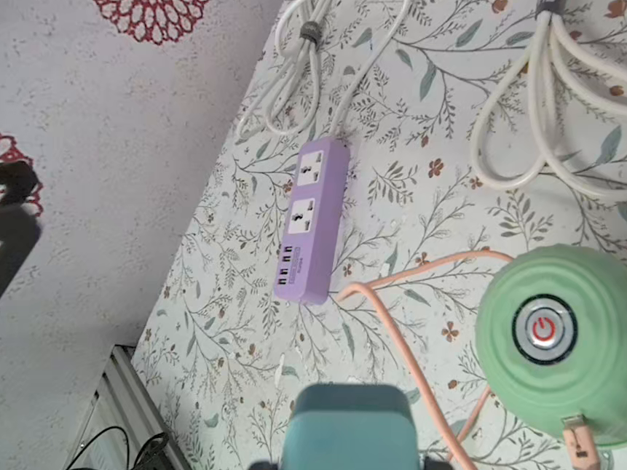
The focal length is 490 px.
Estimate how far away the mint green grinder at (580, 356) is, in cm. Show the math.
Physical span ~ 6.9 cm
Edge pixels: (566, 417), (604, 254)
Apparent span = sqrt((604 - 566)**2 + (417 - 254)**2) = 167 px
Depth = focal length * physical span / apparent span = 490 * 6.9 / 167 = 20.2 cm
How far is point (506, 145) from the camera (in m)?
0.394
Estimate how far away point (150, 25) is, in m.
0.694
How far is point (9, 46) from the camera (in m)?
0.599
